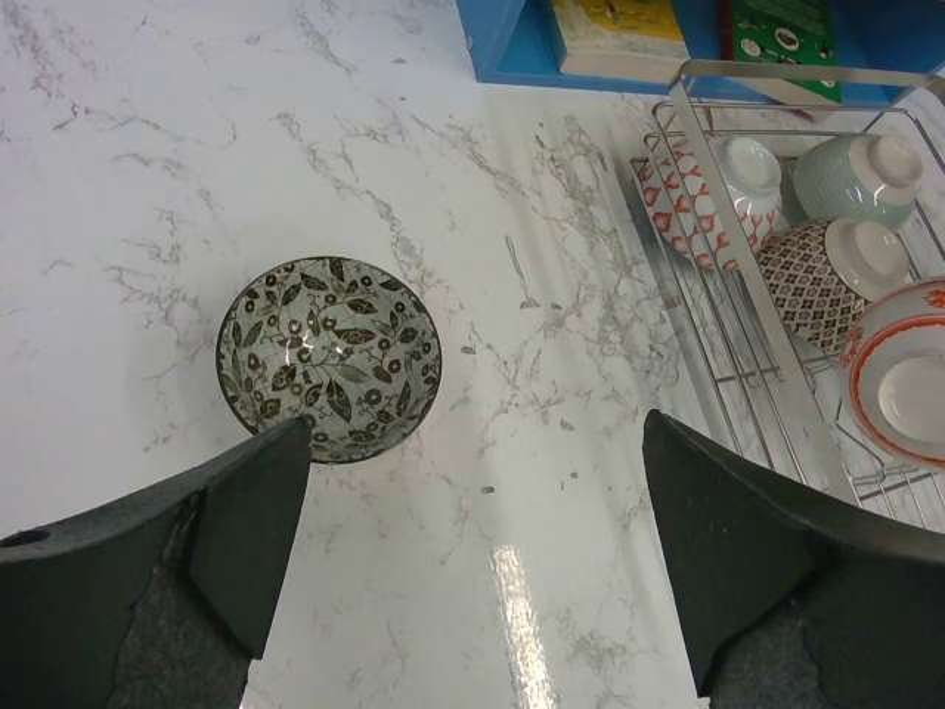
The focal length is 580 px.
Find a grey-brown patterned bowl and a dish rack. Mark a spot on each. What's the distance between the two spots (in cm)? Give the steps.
Grey-brown patterned bowl: pixel (330, 343), depth ≈ 35.7 cm
Dish rack: pixel (770, 392), depth ≈ 45.8 cm
Offset across the image ≈ 32.5 cm
Depth offset = 45.8 − 35.7 = 10.1 cm
Total distance = √(offset across the image² + depth offset²) = √(32.5² + 10.1²) = 34.0 cm
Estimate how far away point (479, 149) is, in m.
0.459
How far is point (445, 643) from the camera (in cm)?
33.1
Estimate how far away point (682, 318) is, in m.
0.465
